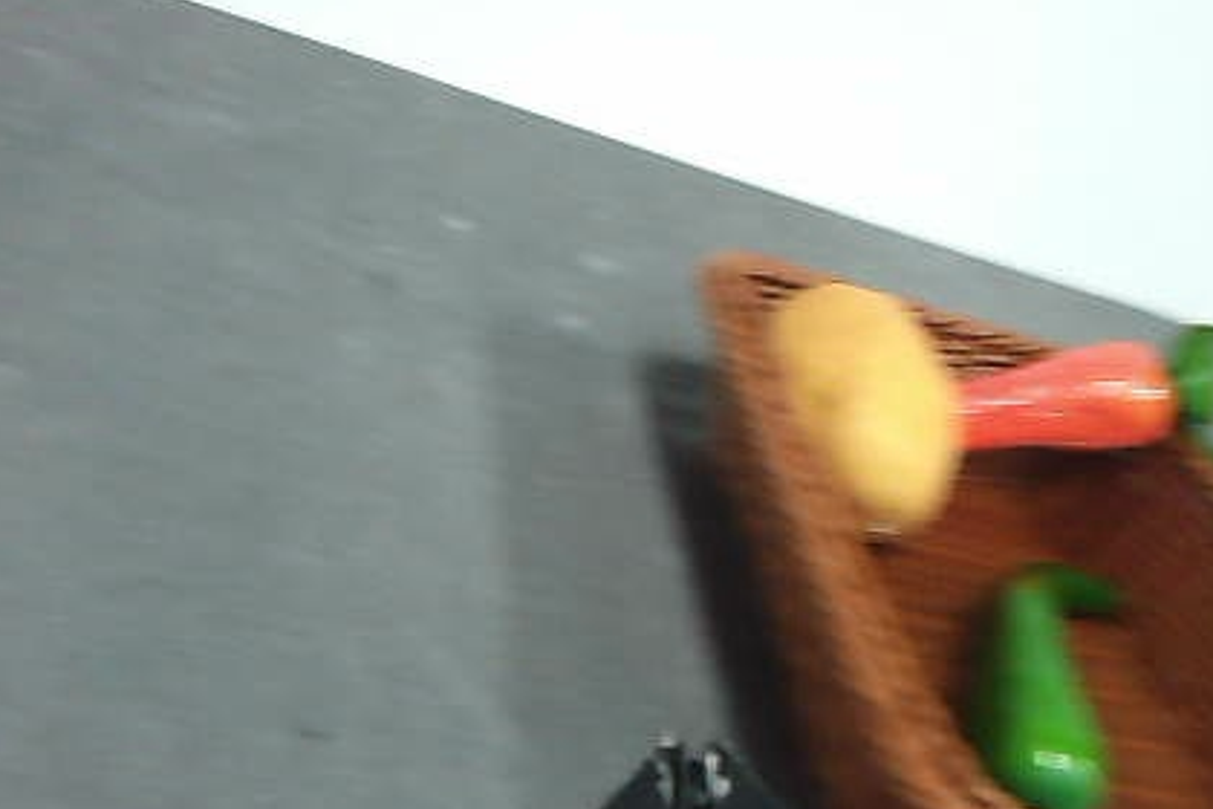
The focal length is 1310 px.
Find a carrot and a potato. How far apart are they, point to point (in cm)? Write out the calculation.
Carrot: at (1064, 394), depth ≈ 46.9 cm
Potato: at (867, 400), depth ≈ 39.6 cm
Gap in the image plane ≈ 8.0 cm
Depth gap = 46.9 − 39.6 = 7.3 cm
Distance = √(gap in the image plane² + depth gap²) = √(8.0² + 7.3²) = 10.8 cm
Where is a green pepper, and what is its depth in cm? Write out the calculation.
Location: (1032, 694)
Edges: (975, 690), (1088, 694)
Size in pixels = √((1088 − 975)² + (694 − 690)²) = 113 px
True size ≈ 2.9 cm
Depth = focal length × true size ÷ size in pixels = 1310 × 2.9 ÷ 113 = 33.6 cm
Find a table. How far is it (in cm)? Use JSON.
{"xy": [177, 492], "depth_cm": 34.2}
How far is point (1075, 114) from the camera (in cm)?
77.8
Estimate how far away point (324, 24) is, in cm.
68.8
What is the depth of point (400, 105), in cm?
65.8
